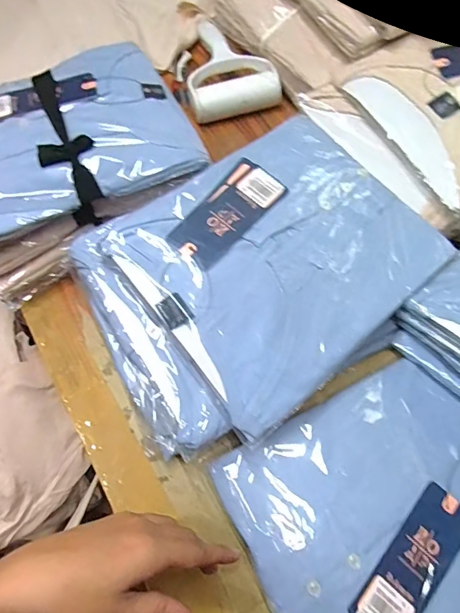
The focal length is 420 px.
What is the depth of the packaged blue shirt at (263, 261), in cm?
37.4
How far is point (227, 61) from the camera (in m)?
0.55
